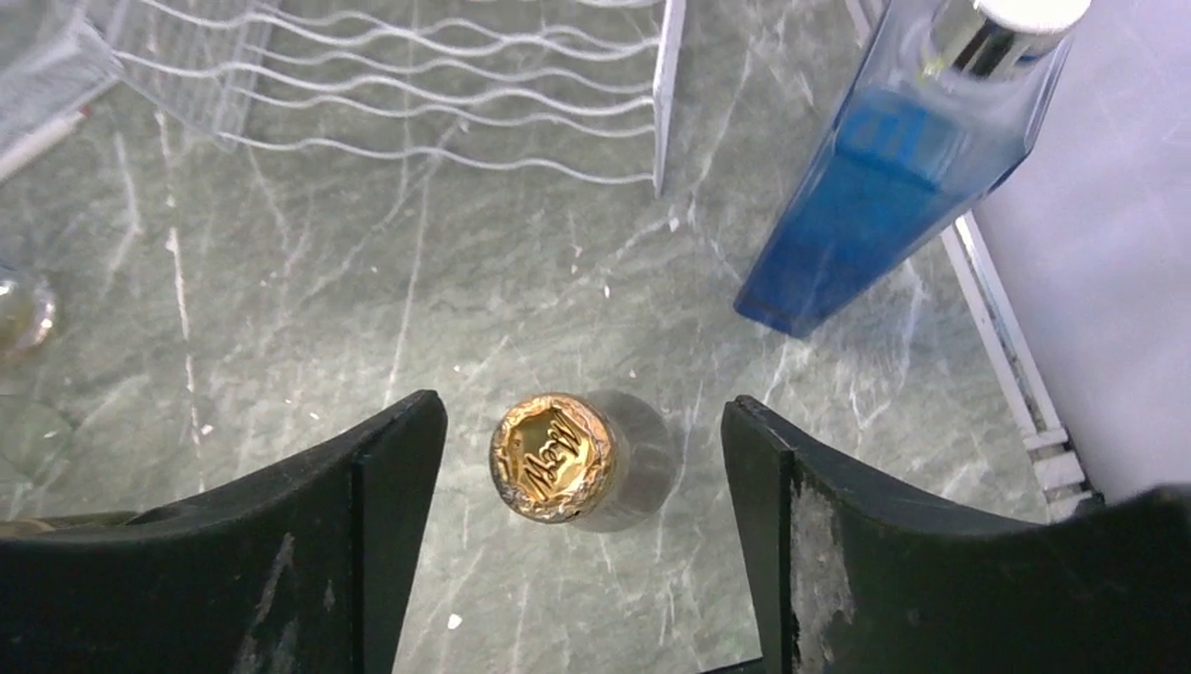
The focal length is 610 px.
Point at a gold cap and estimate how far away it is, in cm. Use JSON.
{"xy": [552, 457], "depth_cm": 15.8}
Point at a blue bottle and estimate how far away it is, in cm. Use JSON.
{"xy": [931, 132], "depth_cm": 19.8}
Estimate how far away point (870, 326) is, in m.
0.454
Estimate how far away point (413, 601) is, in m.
0.433
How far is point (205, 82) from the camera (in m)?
0.534
